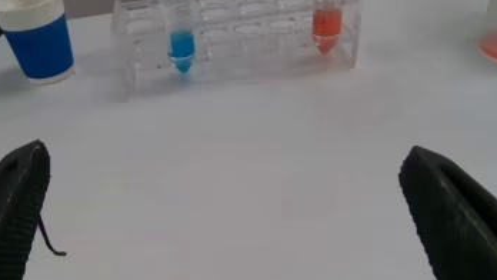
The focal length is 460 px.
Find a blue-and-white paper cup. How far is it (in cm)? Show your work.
Pixel: (29, 12)
Opposite edges: (7, 39), (66, 29)
Span in the image = √((66 - 7)² + (39 - 29)²) = 60 px
Physical span ≈ 6.3 cm
Distance = focal length × physical span / span in the image = 460 × 6.3 / 60 = 48.3 cm
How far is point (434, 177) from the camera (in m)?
0.10
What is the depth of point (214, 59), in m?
0.47
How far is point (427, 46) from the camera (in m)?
0.48
